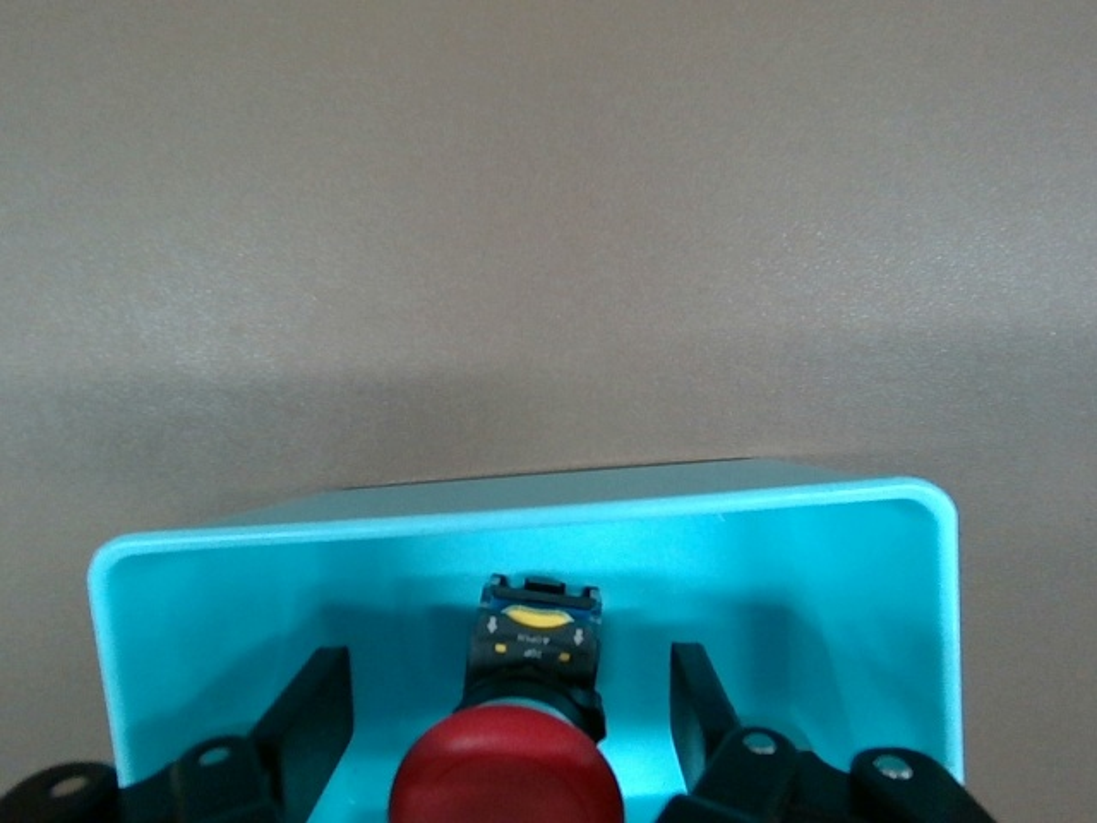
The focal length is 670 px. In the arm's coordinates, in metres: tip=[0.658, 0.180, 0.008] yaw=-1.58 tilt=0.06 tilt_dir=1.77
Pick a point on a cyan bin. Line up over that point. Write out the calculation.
Cyan bin: pixel (857, 566)
Spot straight below the gripper: (518, 644)
Gap right in the picture ~ 0.075 m
Gap up in the picture ~ 0.034 m
Picture right, in the arm's axes = (cos(yaw), sin(yaw)) = (cos(-1.58), sin(-1.58)) = (-0.009, -1.000)
Picture up, in the arm's axes = (-sin(yaw), cos(yaw)) = (1.000, -0.009)
Move = gap right * picture right + gap up * picture up = 0.075 * (-0.009, -1.000) + 0.034 * (1.000, -0.009) = (0.033, -0.075) m
New position = tip + move = (0.658, 0.180) + (0.033, -0.075) = (0.691, 0.105) m
Length of the move = sqrt(0.033**2 + (-0.075)**2) = 0.082 m
Already lined up (within 0.02 m)? 0.082 >= 0.02, so no
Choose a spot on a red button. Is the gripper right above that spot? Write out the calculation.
Red button: pixel (508, 780)
Spot straight below the gripper: (518, 644)
Gap right in the picture ~ 0.008 m
Gap up in the picture ~ 0.012 m (measured in the arm's xy plane; from this camera angle, the point appears below the landing spot)
Picture right, in the arm's axes = (cos(yaw), sin(yaw)) = (cos(-1.58), sin(-1.58)) = (-0.009, -1.000)
Picture up, in the arm's axes = (-sin(yaw), cos(yaw)) = (1.000, -0.009)
Move = gap right * picture right + gap up * picture up = 0.008 * (-0.009, -1.000) + 0.012 * (1.000, -0.009) = (0.012, -0.008) m
New position = tip + move = (0.658, 0.180) + (0.012, -0.008) = (0.670, 0.172) m
Length of the move = sqrt(0.012**2 + (-0.008)**2) = 0.014 m
Lined up (within 0.02 m)? 0.014 < 0.02, so yes
